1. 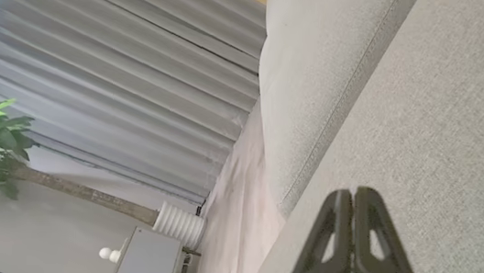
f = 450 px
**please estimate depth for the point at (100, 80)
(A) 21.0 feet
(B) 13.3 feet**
B

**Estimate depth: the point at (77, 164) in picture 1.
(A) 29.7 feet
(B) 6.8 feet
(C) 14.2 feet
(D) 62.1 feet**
C

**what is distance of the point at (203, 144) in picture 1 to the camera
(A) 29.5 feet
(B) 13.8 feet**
B

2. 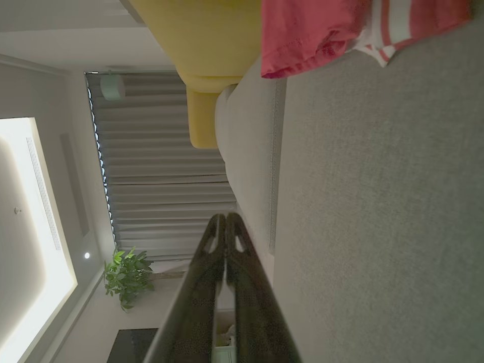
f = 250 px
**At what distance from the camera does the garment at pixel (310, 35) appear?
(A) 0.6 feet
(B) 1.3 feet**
A

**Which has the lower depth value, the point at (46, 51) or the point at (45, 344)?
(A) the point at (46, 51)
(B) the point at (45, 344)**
A

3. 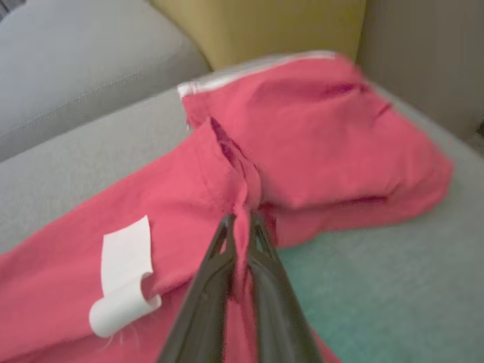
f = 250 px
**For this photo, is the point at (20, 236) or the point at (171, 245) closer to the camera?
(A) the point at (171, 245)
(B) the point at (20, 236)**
A

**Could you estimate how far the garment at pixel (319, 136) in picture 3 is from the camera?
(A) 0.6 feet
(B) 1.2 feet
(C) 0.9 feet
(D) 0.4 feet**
A

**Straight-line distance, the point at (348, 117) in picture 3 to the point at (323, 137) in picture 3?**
0.1 feet

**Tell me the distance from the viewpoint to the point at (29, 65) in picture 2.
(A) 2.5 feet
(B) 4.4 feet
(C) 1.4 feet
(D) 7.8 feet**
D

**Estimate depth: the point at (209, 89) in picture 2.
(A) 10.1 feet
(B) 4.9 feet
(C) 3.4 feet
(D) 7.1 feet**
D

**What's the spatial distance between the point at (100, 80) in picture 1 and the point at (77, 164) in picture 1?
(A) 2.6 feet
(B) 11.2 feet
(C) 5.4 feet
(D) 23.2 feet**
A

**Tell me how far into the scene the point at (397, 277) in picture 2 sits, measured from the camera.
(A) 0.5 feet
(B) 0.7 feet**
A

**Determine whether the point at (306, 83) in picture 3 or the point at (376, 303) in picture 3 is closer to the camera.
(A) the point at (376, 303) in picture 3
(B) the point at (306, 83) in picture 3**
A

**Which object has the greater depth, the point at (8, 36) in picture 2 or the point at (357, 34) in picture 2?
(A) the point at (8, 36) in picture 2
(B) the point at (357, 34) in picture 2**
A

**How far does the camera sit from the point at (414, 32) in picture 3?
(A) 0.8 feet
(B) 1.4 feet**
B

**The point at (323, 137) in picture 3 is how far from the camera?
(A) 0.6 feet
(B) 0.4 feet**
A

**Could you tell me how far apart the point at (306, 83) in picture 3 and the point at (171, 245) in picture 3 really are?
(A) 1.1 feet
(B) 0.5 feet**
B

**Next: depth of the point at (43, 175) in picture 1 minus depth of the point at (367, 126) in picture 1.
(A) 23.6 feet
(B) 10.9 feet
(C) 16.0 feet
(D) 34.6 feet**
B

